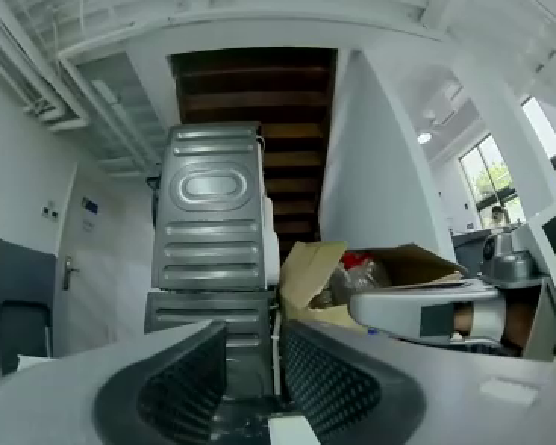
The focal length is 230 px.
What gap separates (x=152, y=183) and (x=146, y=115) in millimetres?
983

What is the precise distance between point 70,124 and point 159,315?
190.1 centimetres

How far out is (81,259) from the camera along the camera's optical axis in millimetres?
1902

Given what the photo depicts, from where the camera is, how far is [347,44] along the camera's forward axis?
1293 mm

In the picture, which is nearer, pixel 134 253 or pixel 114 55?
pixel 114 55

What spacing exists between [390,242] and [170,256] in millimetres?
1225

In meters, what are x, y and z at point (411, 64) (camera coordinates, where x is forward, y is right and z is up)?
(1.444, 1.062, 1.200)

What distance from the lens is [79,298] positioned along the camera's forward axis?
1.820 metres

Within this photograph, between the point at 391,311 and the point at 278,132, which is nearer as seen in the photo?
the point at 391,311

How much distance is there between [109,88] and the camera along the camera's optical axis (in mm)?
1293

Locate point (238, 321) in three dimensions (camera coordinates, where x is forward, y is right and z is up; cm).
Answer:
(84.0, -14.6, -38.6)

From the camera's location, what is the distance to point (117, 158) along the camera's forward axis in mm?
2241

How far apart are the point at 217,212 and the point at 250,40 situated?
1.162 metres

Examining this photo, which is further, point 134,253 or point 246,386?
point 134,253

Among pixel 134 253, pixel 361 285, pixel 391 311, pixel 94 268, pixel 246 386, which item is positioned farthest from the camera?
pixel 134 253

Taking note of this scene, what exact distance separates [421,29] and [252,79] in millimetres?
1300

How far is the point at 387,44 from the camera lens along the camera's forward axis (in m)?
1.285

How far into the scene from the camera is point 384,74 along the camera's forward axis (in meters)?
1.276

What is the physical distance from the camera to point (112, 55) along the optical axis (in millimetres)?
1243

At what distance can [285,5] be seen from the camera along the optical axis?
1105 mm

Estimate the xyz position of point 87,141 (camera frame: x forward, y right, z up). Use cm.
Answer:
(196.2, -211.8, 90.4)

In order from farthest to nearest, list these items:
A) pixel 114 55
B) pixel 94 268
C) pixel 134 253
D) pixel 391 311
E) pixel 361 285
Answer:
pixel 134 253 → pixel 94 268 → pixel 114 55 → pixel 361 285 → pixel 391 311

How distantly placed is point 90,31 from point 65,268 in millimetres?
2090
